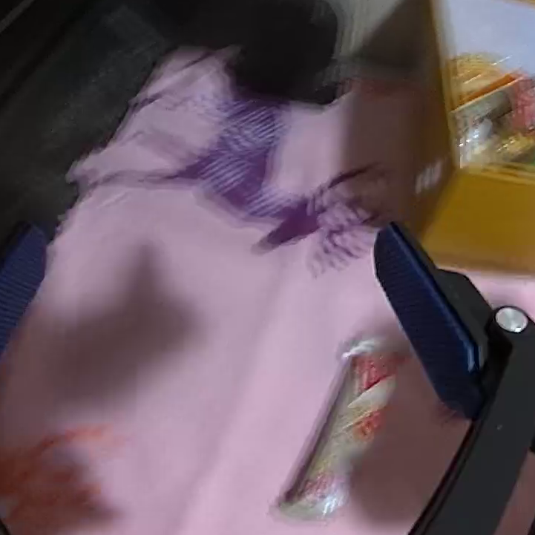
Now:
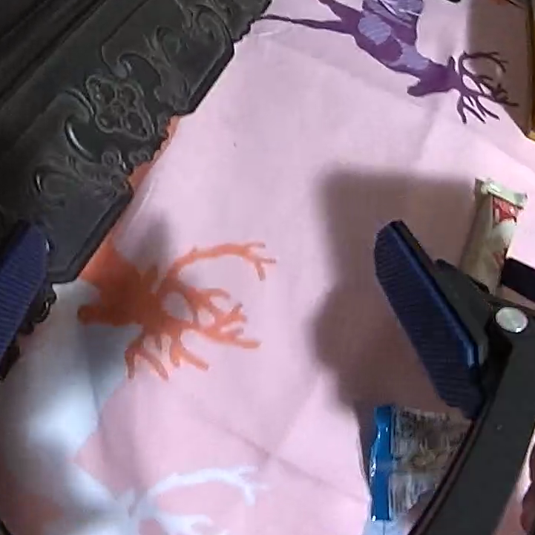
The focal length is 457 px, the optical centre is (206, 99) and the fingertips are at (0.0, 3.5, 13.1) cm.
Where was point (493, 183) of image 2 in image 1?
[360, 341]
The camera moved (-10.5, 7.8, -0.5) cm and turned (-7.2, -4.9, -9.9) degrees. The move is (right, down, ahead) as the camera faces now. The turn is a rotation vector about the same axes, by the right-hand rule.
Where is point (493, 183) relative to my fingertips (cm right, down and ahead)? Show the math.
In image 1: (360, 341)
Lens distortion: too large to triangulate
Depth: about 27.2 cm
Right of the camera: about 20.2 cm
Down from the camera: about 5.9 cm
From the fingertips = (right, down, depth) - fingertips = (20.2, 5.9, 27.2) - (0.0, 3.5, 13.1) = (20.2, 2.4, 14.1) cm
Between the fingers? no
